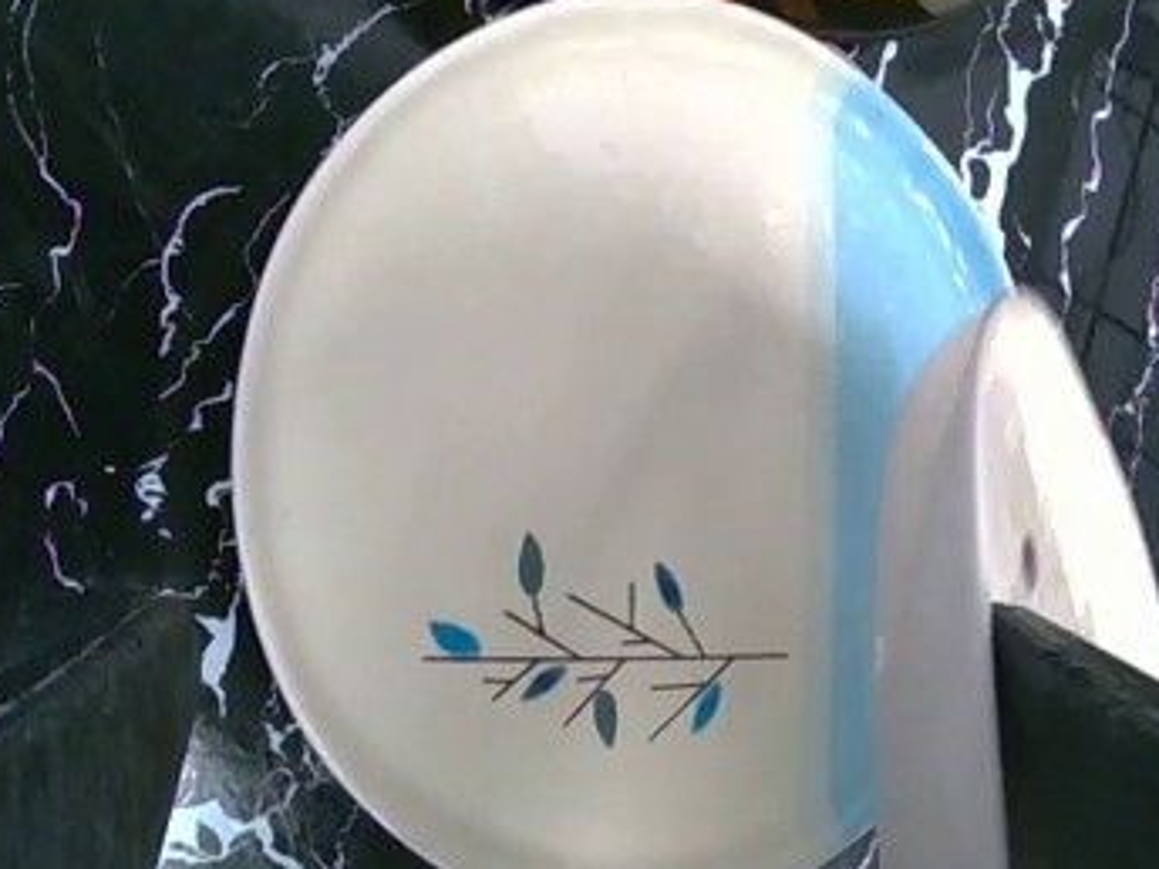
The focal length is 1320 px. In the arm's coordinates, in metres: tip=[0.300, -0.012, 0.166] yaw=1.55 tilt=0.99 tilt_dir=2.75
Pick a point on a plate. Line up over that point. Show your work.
Plate: pixel (611, 294)
Going straight down, the gripper lands at: (284, 571)
Offset right in the image ≈ 0.073 m
Offset up in the image ≈ 0.061 m
Image right, in the arm's axes = (cos(yaw), sin(yaw)) = (cos(1.55), sin(1.55)) = (0.021, 1.000)
Image up, in the arm's axes = (-sin(yaw), cos(yaw)) = (-1.000, 0.021)
Move = offset right × image right + offset up × image up = 0.073 × (0.021, 1.000) + 0.061 × (-1.000, 0.021) = (-0.059, 0.074) m
Goal = tip + move = (0.300, -0.012) + (-0.059, 0.074) = (0.241, 0.062) m
Length of the move = √((-0.059)² + 0.074²) = 0.095 m
Lined up already (within 0.02 m)? 0.095 ≥ 0.02, so no
